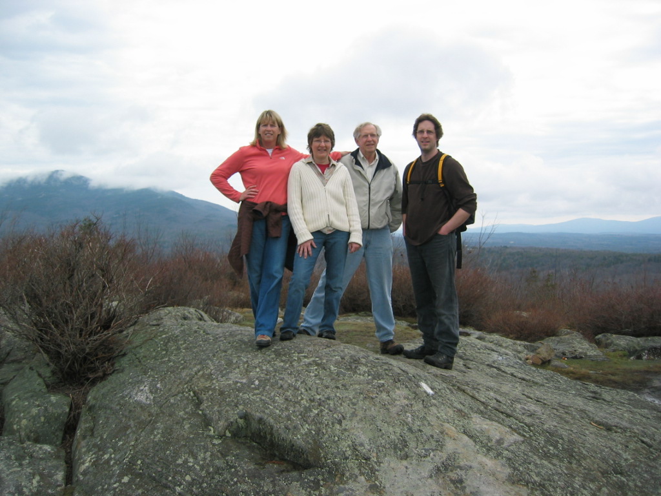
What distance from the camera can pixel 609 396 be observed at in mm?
4734

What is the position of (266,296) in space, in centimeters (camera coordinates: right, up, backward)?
(-55, -42, -402)

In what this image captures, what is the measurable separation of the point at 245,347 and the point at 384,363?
1166 mm

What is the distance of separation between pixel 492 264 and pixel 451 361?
45.0 feet

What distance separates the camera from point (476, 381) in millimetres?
4156

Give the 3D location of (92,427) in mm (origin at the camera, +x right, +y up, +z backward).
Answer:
(-1676, -1267, -3279)

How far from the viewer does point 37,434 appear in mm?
3393

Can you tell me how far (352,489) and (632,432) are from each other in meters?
2.48

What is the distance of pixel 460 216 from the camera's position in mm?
4070

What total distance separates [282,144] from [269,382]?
207 cm

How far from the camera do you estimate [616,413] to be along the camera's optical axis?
13.4ft

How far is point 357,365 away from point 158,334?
1954mm

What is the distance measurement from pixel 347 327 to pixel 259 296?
283 cm

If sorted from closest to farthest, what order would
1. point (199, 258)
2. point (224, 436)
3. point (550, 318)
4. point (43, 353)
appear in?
point (224, 436)
point (43, 353)
point (550, 318)
point (199, 258)

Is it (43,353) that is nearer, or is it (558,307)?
(43,353)

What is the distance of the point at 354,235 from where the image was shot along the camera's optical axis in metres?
4.24

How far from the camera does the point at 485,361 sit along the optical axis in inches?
211

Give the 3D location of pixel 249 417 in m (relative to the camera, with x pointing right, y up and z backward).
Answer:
(-0.54, -1.12, -3.08)

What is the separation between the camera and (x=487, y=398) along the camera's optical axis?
145 inches

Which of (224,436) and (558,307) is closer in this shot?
(224,436)

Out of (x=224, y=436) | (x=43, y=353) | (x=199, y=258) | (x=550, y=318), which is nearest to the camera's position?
(x=224, y=436)

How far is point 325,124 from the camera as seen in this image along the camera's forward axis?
13.7 feet
